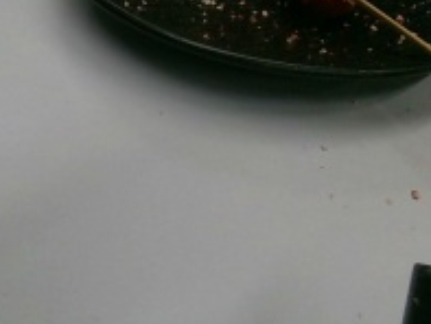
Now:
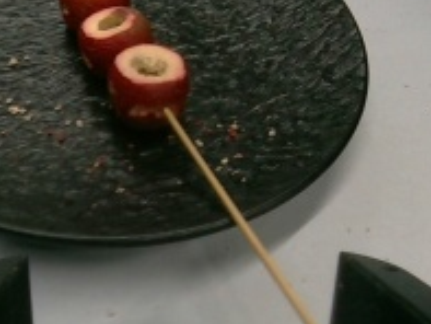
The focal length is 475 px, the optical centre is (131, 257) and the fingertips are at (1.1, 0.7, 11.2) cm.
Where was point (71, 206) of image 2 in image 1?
[261, 30]
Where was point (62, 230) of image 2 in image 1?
[255, 53]
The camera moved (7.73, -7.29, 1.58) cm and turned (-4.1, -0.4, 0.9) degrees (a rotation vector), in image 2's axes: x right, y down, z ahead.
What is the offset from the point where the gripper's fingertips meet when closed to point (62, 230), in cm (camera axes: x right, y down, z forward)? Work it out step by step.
In image 1: (255, 53)
Lens distortion: small
With the camera's turn undone = (255, 53) rotated by (4.1, 0.4, -0.9) degrees = (259, 9)
Parallax in y = 9 - 230 = -221 px
Pixels from centre = 9 - 257 = -248 px
Depth = (focal length × move down - pixels from centre × move ahead) / parallax = (475 × (-7.29) - (-248) × 1.58) / (-221) = (-3462.75 - (-391.84)) / (-221) = -3070.91 / (-221) = 13.9 cm
Right of the camera = (x - centre x) × depth / focal length = (62 - 131) × 13.9 / 475 = -2.0 cm
Down from the camera = (y - centre y) × depth / focal length = (230 - 257) × 13.9 / 475 = -0.8 cm
From the fingertips = (right, down, depth) - fingertips = (-2.0, -0.8, 13.9) - (1.1, 0.7, 11.2) = (-3.1, -1.5, 2.7) cm
Would the fingertips close on that exact spot? no
